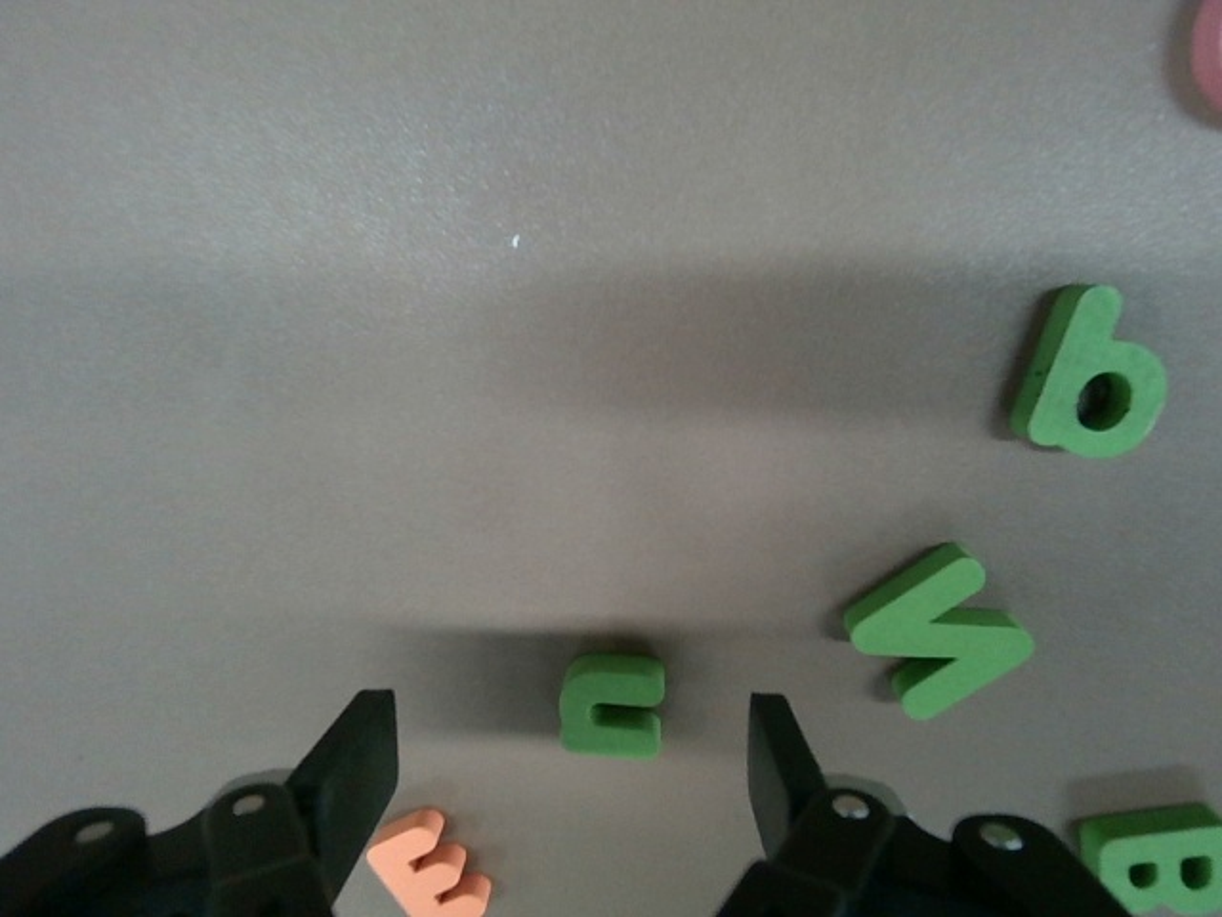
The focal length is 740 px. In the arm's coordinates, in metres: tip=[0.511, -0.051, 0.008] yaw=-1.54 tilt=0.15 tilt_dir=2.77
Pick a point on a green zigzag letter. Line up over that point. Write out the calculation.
Green zigzag letter: pixel (957, 650)
Spot straight below the gripper: (575, 724)
Gap right in the image ≈ 0.086 m
Gap up in the image ≈ 0.019 m
Image right, in the arm's axes = (cos(yaw), sin(yaw)) = (cos(-1.54), sin(-1.54)) = (0.031, -1.000)
Image up, in the arm's axes = (-sin(yaw), cos(yaw)) = (1.000, 0.031)
Move = gap right × image right + gap up × image up = 0.086 × (0.031, -1.000) + 0.019 × (1.000, 0.031) = (0.022, -0.085) m
Target = tip + move = (0.511, -0.051) + (0.022, -0.085) = (0.533, -0.136) m
Distance to move = √(0.022² + (-0.085)²) = 0.088 m
Lined up already (within 0.02 m)? 0.088 ≥ 0.02, so no
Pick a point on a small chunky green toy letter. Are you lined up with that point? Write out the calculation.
Small chunky green toy letter: pixel (1093, 396)
Spot straight below the gripper: (575, 724)
Gap right in the image ≈ 0.111 m
Gap up in the image ≈ 0.075 m
Image right, in the arm's axes = (cos(yaw), sin(yaw)) = (cos(-1.54), sin(-1.54)) = (0.031, -1.000)
Image up, in the arm's axes = (-sin(yaw), cos(yaw)) = (1.000, 0.031)
Move = gap right × image right + gap up × image up = 0.111 × (0.031, -1.000) + 0.075 × (1.000, 0.031) = (0.078, -0.109) m
Target = tip + move = (0.511, -0.051) + (0.078, -0.109) = (0.589, -0.160) m
Distance to move = √(0.078² + (-0.109)²) = 0.134 m
Lined up (within 0.02 m)? 0.134 ≥ 0.02, so no
